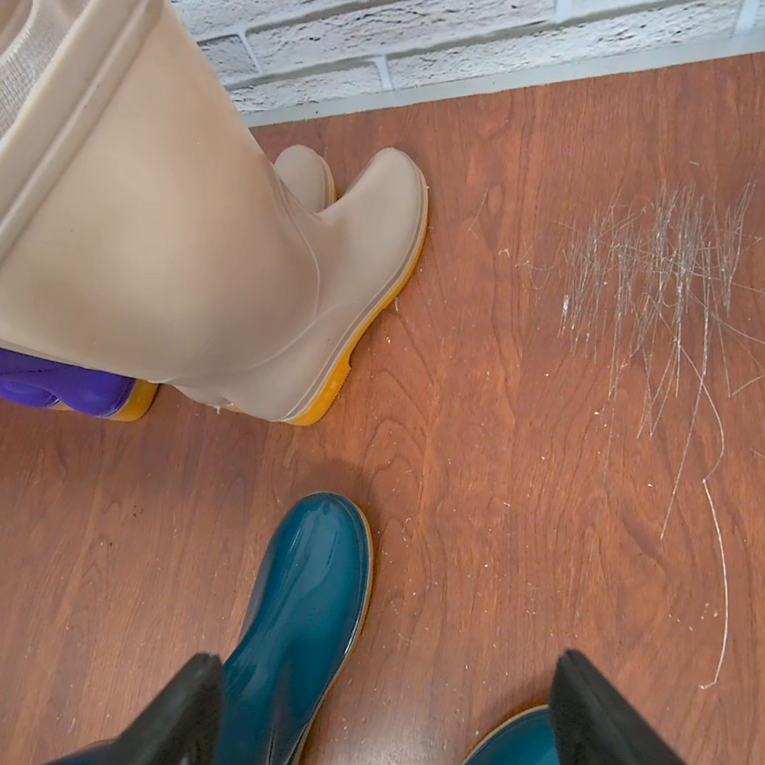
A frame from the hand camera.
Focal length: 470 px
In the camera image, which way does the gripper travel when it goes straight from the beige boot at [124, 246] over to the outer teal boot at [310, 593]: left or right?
Right
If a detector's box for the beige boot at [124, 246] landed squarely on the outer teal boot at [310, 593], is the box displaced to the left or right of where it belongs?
Right
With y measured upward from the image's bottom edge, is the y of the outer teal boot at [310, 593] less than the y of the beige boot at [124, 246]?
Yes
